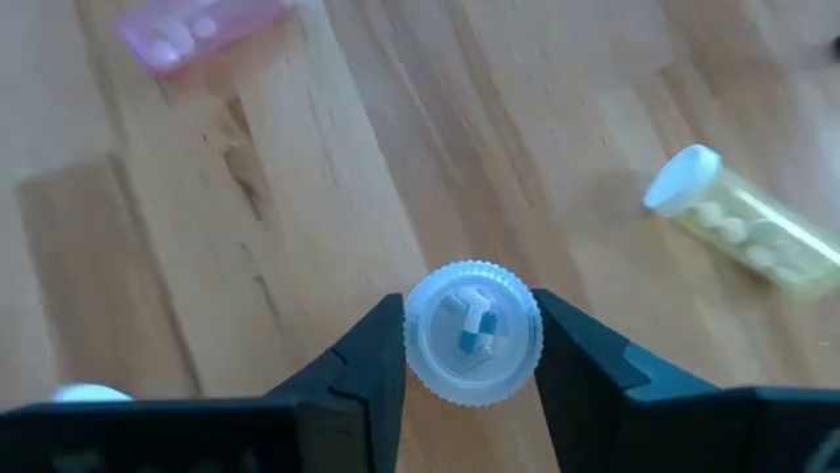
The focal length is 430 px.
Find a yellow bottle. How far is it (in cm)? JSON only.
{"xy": [698, 195], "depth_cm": 14.5}
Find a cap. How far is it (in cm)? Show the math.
Pixel: (474, 321)
Opposite edges: (473, 262), (473, 405)
Size in pixels = 405 - 262 = 143 px
Physical size: about 3.0 cm
Depth = focal length * physical size / size in pixels = 430 * 3.0 / 143 = 9.0 cm
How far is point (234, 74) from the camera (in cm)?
17.0
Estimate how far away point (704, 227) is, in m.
0.16
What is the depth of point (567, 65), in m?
0.17
